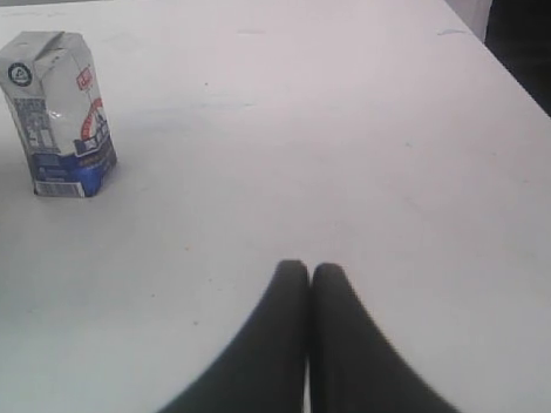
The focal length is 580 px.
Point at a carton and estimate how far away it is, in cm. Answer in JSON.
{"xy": [54, 116], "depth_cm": 36.3}
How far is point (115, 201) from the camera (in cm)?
39.5
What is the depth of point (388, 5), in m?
0.658
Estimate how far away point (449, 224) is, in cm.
36.0
